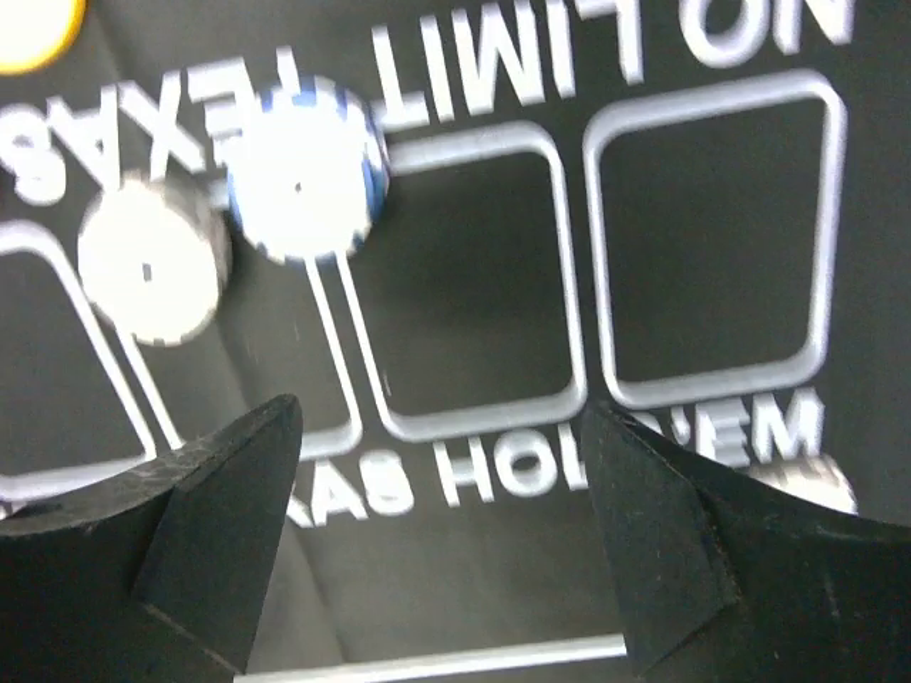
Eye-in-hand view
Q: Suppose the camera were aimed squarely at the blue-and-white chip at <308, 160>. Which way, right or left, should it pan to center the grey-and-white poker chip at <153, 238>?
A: left
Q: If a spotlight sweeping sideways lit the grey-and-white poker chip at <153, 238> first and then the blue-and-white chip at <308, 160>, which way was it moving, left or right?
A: right
